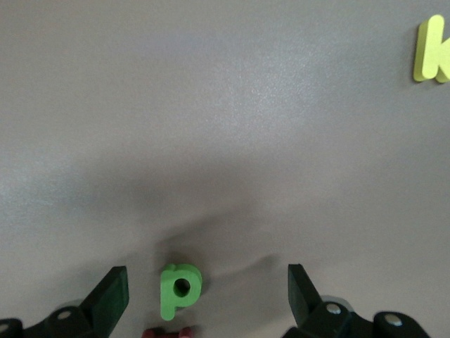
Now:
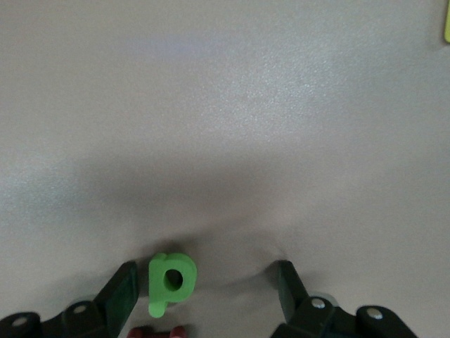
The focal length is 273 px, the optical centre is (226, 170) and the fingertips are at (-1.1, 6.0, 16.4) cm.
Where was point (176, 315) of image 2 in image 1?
[184, 316]
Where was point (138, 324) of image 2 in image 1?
[151, 326]
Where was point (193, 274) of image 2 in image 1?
[199, 282]
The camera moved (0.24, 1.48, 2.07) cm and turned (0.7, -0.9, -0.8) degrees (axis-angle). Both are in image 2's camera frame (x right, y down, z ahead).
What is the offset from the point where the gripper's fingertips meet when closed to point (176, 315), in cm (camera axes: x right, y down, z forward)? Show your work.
In image 1: (184, 316)
Lens distortion: small
Corrected for the turn = (184, 316) rotated by (-0.7, 0.9, 0.8) degrees = (186, 319)
Shift in x = 186 - 176 = 10 px
Pixels from centre = 186 - 226 = -40 px
Depth = (focal length · move right - pixels from centre · move ahead) / shift = (273 · 0.24 - (-40) · 2.07) / 10 = (65.52 - (-82.8)) / 10 = 148.32 / 10 = 14.8 cm
Right of the camera = (x - centre x) · depth / focal length = (176 - 226) · 14.8 / 273 = -2.7 cm
Down from the camera = (y - centre y) · depth / focal length = (315 - 170) · 14.8 / 273 = 7.9 cm
From the fingertips = (right, down, depth) - fingertips = (-2.7, 7.9, 14.8) - (-1.1, 6.0, 16.4) = (-1.6, 1.9, -1.6) cm
Is that point where the fingertips would close? maybe
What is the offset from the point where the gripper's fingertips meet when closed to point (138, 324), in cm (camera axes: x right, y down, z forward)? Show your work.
In image 1: (151, 326)
Lens distortion: small
Corrected for the turn = (151, 326) rotated by (-0.7, 0.9, 0.8) degrees = (153, 329)
Shift in x = 153 - 138 = 15 px
Pixels from centre = 153 - 226 = -73 px
Depth = (focal length · move right - pixels from centre · move ahead) / shift = (273 · 0.24 - (-73) · 2.07) / 15 = (65.52 - (-151.11)) / 15 = 216.63 / 15 = 14.4 cm
Right of the camera = (x - centre x) · depth / focal length = (138 - 226) · 14.4 / 273 = -4.6 cm
Down from the camera = (y - centre y) · depth / focal length = (324 - 170) · 14.4 / 273 = 8.1 cm
From the fingertips = (right, down, depth) - fingertips = (-4.6, 8.1, 14.4) - (-1.1, 6.0, 16.4) = (-3.5, 2.1, -2.0) cm
Is that point where the fingertips would close? no
